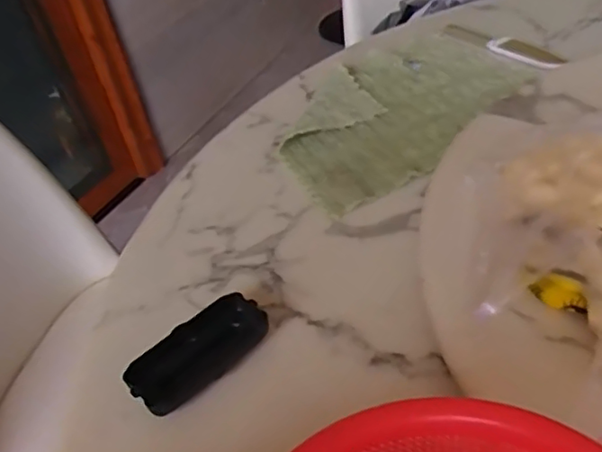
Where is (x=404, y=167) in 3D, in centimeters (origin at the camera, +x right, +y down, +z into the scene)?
(10.7, -6.0, 62.2)

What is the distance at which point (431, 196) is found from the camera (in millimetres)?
540

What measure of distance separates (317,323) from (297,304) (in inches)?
1.50

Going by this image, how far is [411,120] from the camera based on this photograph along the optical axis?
0.68 m

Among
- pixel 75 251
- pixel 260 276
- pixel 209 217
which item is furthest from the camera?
pixel 75 251

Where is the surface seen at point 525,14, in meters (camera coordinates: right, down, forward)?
(0.324, -0.304, 0.866)

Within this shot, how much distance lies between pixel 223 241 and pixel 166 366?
15.8 cm

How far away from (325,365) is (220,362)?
83mm

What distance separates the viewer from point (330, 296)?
527mm

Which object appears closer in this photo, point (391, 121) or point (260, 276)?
point (260, 276)

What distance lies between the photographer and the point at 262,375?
1.544 feet

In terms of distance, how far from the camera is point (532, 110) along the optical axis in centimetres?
61.8

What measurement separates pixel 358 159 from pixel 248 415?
0.997ft

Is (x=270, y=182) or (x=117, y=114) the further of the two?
(x=117, y=114)

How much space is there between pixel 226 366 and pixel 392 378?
0.13 m

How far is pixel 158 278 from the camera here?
56.3 centimetres

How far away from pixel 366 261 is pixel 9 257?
716 mm

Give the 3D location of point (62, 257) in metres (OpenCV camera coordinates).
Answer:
(-0.427, 0.056, 1.084)

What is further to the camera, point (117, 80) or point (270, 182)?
point (117, 80)

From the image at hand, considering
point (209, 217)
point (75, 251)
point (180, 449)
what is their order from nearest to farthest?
point (180, 449) → point (209, 217) → point (75, 251)

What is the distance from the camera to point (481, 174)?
1.596ft

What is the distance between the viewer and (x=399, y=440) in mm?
332

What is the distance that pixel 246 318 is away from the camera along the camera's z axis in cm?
50.0
